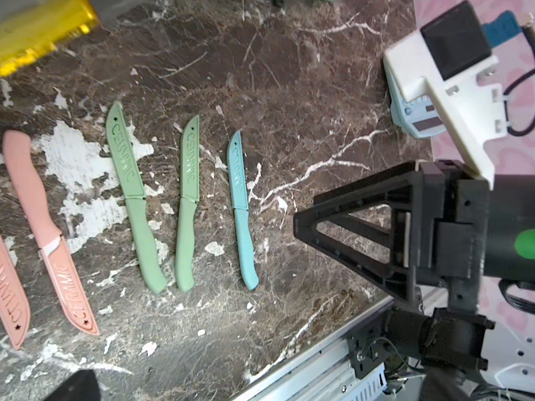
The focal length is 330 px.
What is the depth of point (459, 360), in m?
0.417
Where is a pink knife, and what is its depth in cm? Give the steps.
Position in the image: (16, 143)
Edges: (10, 131), (82, 331)
Apparent size = √((82 - 10)² + (331 - 131)²) = 213 px
Physical size ≈ 16.2 cm
Depth = focal length × physical size / apparent size = 330 × 16.2 / 213 = 25.1 cm
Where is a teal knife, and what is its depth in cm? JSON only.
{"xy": [237, 163], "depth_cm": 37.4}
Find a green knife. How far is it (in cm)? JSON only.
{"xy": [117, 135], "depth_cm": 29.9}
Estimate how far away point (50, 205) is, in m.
0.271
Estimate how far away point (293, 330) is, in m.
0.423
